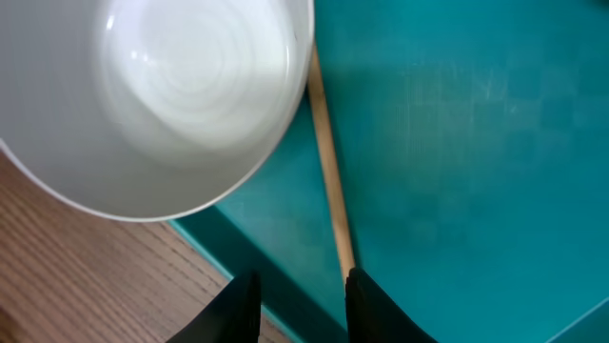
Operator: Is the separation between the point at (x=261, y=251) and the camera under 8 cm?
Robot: no
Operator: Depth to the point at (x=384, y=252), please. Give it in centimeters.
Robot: 14 cm
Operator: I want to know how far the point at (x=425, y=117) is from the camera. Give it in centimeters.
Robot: 13 cm
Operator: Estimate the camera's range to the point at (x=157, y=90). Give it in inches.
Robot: 6 in
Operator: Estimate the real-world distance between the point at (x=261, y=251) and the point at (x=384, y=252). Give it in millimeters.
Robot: 57 mm
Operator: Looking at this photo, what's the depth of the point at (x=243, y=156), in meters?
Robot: 0.13 m
